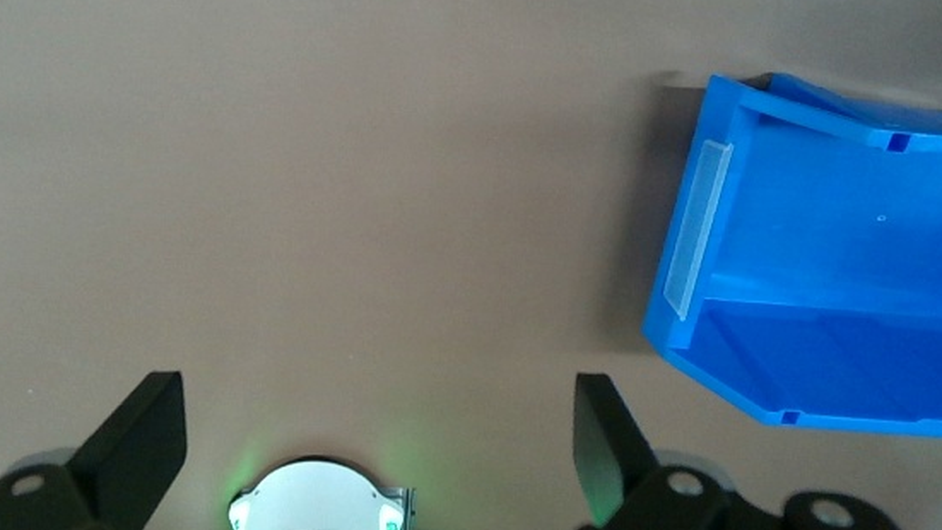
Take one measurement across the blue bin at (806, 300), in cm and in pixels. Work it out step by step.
Physical span ~ 25.6 cm
Edges: (801, 424), (824, 90)
Span in the image = sqrt((824 - 801)**2 + (424 - 90)**2) = 335 px
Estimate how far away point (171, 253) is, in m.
0.60
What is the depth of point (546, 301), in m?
0.62
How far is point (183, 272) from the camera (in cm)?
61.1
